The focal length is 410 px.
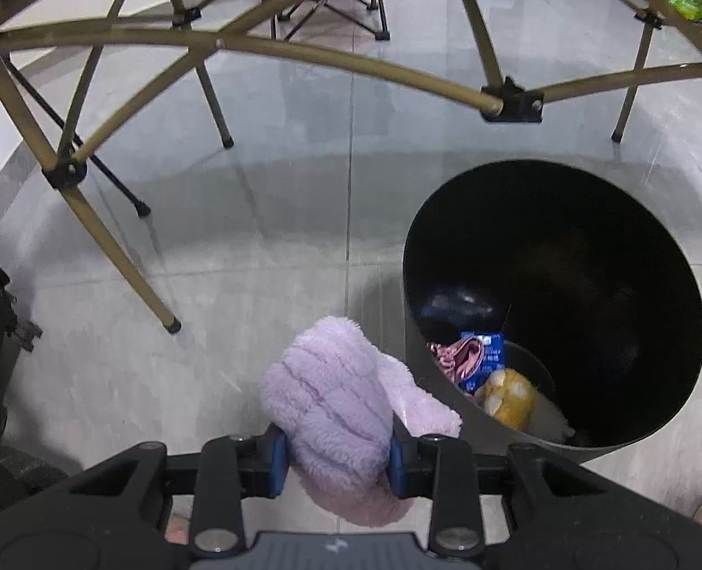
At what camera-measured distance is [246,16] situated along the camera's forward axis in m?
0.227

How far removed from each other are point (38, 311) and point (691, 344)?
36.46 inches

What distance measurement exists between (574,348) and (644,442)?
187mm

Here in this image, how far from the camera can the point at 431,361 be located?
8.41 inches

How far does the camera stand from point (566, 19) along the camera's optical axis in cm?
117.8

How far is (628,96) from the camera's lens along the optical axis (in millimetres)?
633

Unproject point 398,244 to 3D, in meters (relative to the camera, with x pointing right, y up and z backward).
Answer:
(0.070, 0.060, -0.612)

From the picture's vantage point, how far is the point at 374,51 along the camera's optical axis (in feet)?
3.282

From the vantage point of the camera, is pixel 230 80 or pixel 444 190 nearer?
pixel 444 190

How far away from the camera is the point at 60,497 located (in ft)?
0.184

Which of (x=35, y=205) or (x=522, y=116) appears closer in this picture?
(x=522, y=116)

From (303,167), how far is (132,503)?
0.722m

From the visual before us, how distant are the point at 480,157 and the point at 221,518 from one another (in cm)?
75.2

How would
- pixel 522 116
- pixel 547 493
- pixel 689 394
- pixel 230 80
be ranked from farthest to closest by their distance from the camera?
pixel 230 80
pixel 522 116
pixel 689 394
pixel 547 493

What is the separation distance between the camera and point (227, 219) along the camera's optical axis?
68.2cm

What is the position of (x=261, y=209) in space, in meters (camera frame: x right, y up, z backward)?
(-0.152, 0.131, -0.686)

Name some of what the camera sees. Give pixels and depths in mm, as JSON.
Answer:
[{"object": "tiled floor", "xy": [242, 260], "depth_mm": 626}, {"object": "crumpled pink fabric", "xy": [457, 357], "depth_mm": 456}, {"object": "blue printed packet", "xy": [488, 351], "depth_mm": 475}, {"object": "fluffy lilac cloth", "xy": [336, 404], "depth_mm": 125}]

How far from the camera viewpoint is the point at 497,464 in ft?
0.310
